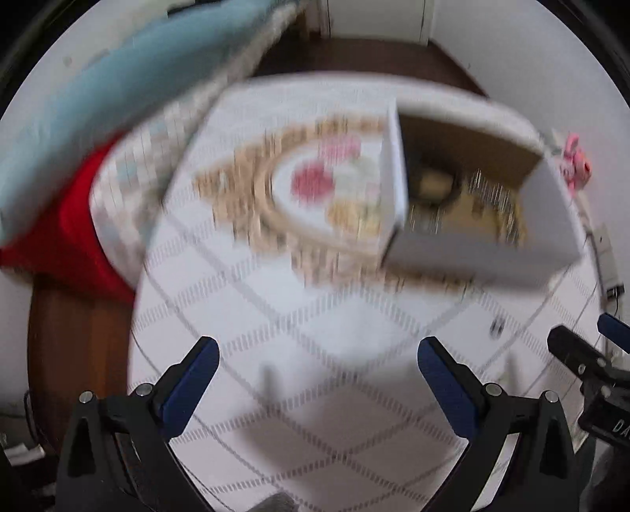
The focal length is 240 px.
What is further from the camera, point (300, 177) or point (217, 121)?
point (217, 121)

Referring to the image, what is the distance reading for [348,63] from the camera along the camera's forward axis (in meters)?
1.075

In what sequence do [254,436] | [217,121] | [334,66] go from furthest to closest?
[334,66], [217,121], [254,436]

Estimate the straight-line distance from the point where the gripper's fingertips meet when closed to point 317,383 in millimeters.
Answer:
58

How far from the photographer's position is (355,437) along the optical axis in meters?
0.145

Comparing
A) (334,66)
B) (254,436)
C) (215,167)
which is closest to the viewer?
(254,436)

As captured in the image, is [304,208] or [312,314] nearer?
[312,314]

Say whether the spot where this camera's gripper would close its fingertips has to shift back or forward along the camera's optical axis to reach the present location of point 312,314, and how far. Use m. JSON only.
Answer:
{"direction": "forward", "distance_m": 0.048}

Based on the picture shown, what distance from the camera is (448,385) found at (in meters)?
0.076

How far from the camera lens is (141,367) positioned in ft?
0.556

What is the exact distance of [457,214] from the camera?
0.196 metres

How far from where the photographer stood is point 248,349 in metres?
0.173

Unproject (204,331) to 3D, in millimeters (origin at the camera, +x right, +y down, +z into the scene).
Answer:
(-92, 52, 179)

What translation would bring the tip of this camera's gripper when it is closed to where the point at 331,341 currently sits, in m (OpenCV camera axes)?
(0.011, 0.019, 0.041)

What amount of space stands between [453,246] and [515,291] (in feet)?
0.375

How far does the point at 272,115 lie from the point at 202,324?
0.258 m

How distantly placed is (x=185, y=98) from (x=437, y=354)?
47.2cm

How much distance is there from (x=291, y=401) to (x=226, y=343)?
0.067 m

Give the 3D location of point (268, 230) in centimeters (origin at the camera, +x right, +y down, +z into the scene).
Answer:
(-4.2, -3.3, 20.5)

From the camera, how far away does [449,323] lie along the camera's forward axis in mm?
167

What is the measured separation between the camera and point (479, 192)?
0.654 ft

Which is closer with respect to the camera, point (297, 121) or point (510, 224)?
point (510, 224)

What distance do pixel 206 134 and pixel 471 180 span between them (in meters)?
0.326

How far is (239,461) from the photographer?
14.1cm

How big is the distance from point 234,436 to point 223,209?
0.666 ft

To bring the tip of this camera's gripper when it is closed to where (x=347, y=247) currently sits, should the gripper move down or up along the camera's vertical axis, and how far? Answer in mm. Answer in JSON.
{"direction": "up", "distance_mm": 51}

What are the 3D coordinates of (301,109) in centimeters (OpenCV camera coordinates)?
(-1.9, -20.4, 26.3)
